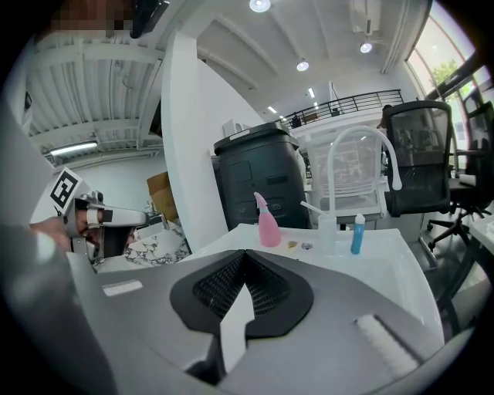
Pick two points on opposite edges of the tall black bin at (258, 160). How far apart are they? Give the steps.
Physical size: about 52.3 cm
Opposite edges: (221, 184), (299, 173)
Apparent size = sqrt((299 - 221)^2 + (184 - 173)^2) = 79 px
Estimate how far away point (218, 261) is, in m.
0.079
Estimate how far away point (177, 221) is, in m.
1.546
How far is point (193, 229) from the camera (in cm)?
62.1
